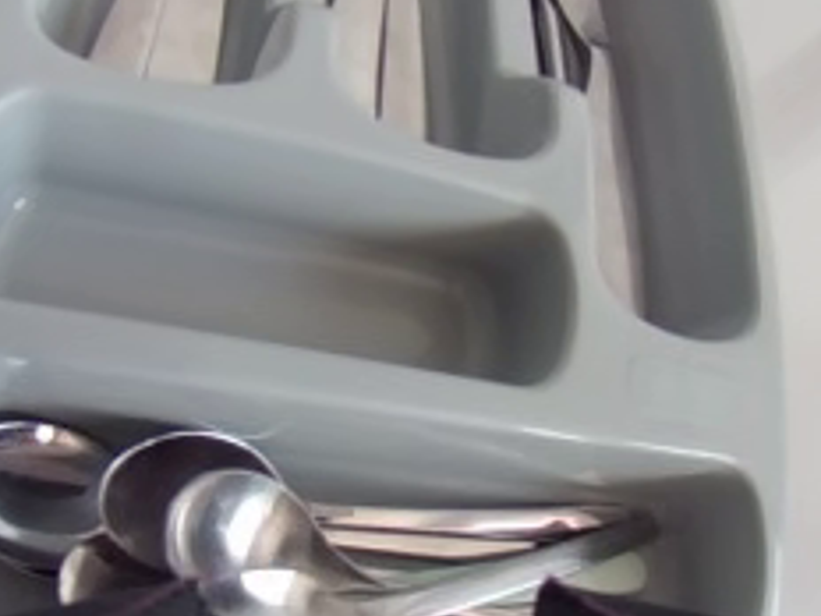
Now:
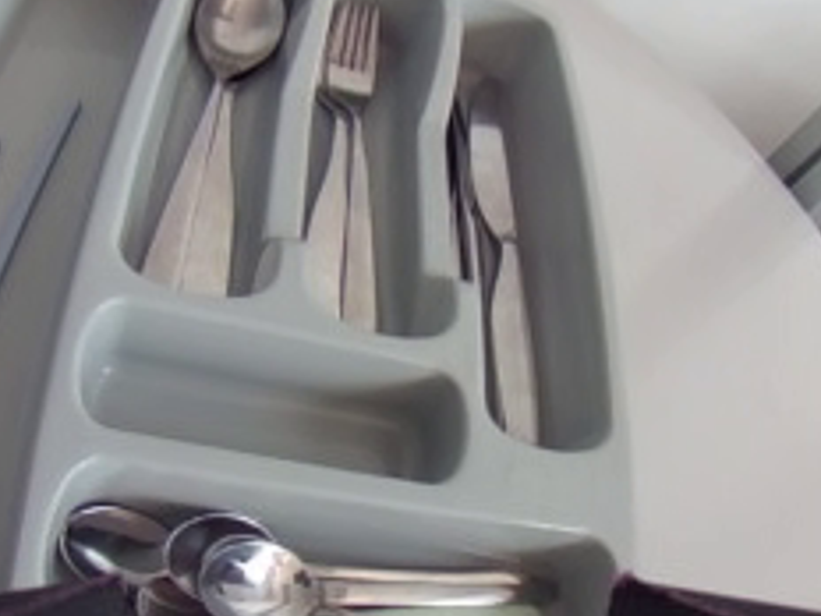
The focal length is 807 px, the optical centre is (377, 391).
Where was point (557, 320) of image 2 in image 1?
[671, 152]
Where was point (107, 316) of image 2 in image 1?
[15, 117]
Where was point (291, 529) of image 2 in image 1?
[300, 451]
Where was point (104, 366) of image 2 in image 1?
[14, 198]
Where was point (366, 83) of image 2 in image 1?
out of view
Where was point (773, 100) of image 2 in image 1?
out of view
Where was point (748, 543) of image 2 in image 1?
out of view
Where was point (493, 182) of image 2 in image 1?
out of view
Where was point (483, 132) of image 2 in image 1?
out of view
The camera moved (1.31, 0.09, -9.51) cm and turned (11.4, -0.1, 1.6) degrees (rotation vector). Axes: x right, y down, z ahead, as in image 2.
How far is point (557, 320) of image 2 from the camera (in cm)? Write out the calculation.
Same point in image 1: (671, 152)
Lens distortion: too large to triangulate
Depth by eye ≈ 33.3 cm
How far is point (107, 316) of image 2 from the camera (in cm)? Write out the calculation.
Same point in image 1: (15, 117)
Lens distortion: too large to triangulate
Depth by eye ≈ 23.6 cm
